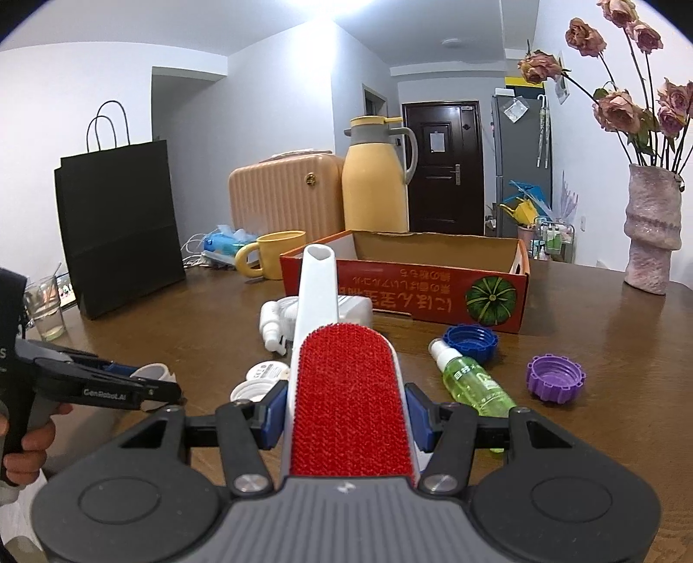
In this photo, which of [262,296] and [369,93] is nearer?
[262,296]

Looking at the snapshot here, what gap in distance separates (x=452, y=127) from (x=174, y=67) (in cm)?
372.5

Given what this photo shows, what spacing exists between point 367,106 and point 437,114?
1.236 meters

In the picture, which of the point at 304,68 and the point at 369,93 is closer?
the point at 304,68

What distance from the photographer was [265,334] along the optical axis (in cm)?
33.6

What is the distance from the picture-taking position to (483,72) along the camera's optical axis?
10.893ft

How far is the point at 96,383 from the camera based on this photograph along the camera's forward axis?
16.1 centimetres

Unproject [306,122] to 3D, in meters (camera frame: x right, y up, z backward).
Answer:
(-0.395, 1.834, -2.704)

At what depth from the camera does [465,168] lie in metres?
4.087

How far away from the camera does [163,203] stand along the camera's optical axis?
0.582 metres

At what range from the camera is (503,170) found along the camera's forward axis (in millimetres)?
2551

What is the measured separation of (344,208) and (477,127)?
170.94 inches

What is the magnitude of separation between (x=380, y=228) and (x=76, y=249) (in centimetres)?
61.5

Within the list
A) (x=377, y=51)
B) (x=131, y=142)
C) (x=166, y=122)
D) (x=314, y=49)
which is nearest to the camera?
(x=131, y=142)

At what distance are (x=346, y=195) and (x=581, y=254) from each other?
1.619 m

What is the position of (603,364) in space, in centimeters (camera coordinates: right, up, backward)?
(26.4, -5.3, -25.3)

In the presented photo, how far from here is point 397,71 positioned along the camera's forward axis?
372.1 cm

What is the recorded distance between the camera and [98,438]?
0.675 ft

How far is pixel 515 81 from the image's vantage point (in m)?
2.216

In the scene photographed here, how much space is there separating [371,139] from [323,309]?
561 millimetres

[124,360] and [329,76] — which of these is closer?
[124,360]

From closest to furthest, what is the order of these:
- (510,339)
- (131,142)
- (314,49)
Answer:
(510,339)
(131,142)
(314,49)

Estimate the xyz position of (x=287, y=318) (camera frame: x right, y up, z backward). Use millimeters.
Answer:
(-64, -6, -338)
